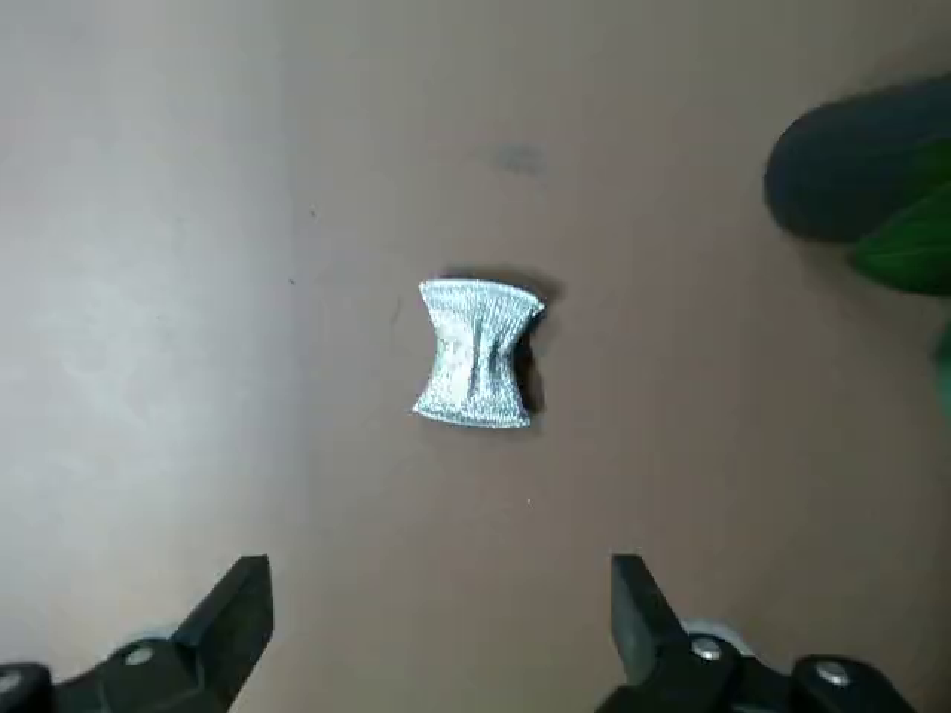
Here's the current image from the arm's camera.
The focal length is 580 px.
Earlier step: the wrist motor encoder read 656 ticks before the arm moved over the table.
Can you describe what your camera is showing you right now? A small, shiny silver piece pinched in at the middle lies on a plain brownish surface. A dark rounded object and some green leaf-like shapes come in from the right edge. The two black jaws of my gripper are visible at the bottom.
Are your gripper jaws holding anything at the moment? No, they're open and empty.
Give the along-axis distance from the fingertip plane to the silver sponge cloth at 477,355. Approximately 0.295m.
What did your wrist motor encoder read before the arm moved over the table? The wrist motor encoder read 656 ticks.
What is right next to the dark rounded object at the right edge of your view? A green leaf-like shape is right next to the dark rounded object.
